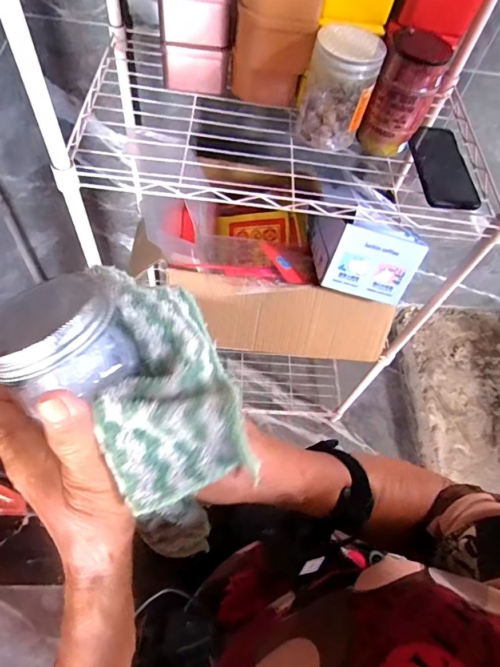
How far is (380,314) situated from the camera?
661mm

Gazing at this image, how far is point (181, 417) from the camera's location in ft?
0.638

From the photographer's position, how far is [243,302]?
660mm

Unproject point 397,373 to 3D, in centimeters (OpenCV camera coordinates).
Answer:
(46.9, 12.6, 132.8)

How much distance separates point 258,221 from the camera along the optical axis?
76.9cm

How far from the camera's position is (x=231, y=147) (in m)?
0.598

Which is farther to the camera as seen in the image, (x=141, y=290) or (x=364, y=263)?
(x=364, y=263)

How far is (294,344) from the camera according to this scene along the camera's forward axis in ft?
2.351

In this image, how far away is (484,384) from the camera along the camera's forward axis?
1.276 m

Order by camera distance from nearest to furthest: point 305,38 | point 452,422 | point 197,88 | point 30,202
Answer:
point 305,38, point 197,88, point 30,202, point 452,422

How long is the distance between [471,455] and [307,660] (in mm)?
1087

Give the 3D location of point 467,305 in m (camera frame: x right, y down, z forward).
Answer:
(0.717, -0.091, 1.380)

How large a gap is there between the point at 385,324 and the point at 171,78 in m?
0.490

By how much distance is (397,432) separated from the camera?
123.7 cm

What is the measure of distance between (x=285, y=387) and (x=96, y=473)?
41.31 inches

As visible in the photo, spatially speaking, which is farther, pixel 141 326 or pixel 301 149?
pixel 301 149

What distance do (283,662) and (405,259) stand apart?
0.502 meters

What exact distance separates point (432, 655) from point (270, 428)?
0.998 m

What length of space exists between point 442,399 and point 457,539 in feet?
3.366

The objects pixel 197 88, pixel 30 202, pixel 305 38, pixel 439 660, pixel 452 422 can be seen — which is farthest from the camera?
pixel 452 422

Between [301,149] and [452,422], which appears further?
[452,422]

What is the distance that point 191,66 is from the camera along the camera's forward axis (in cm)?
59.7

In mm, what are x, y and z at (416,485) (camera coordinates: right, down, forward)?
(132, 121, 331)
